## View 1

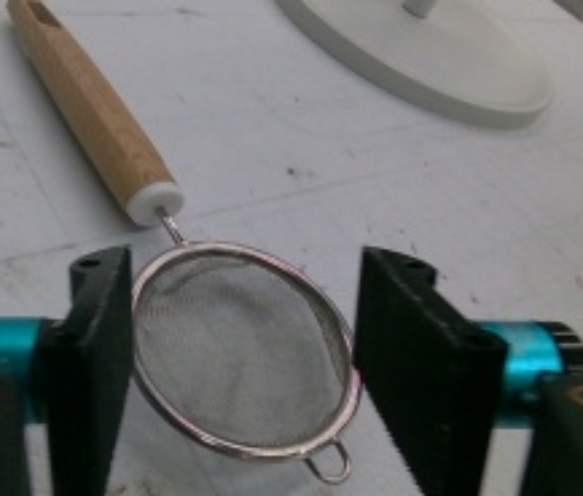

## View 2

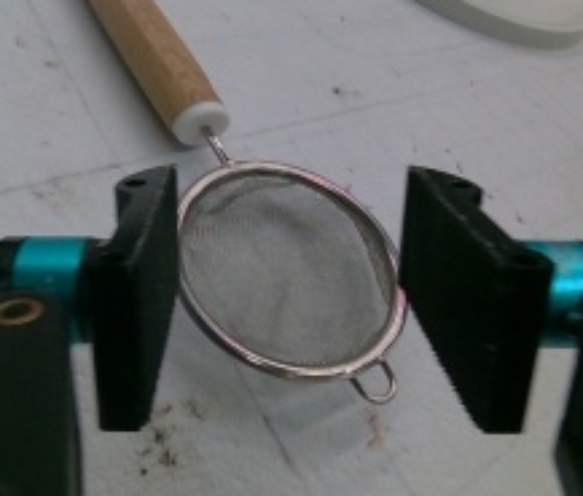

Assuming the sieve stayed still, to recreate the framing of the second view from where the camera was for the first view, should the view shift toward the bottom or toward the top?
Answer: Toward the bottom
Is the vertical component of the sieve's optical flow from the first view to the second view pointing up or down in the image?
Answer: Up
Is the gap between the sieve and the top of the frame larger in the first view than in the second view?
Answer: Yes
